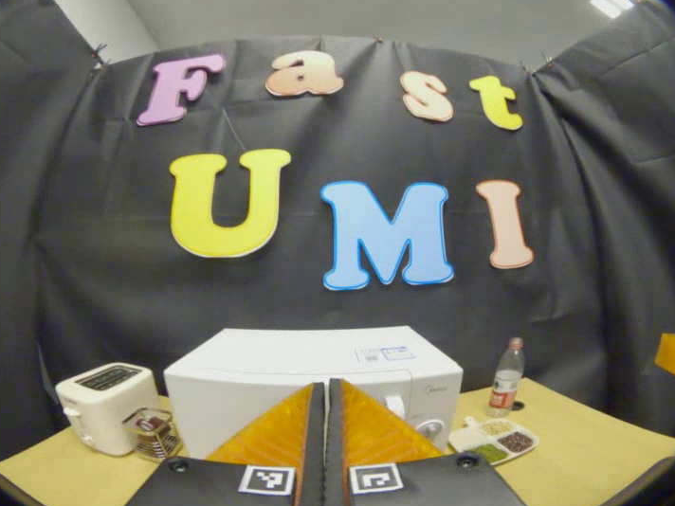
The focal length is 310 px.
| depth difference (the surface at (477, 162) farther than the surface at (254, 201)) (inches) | 4.9 |
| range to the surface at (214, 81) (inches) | 32.2 |
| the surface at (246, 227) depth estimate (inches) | 29.6 |
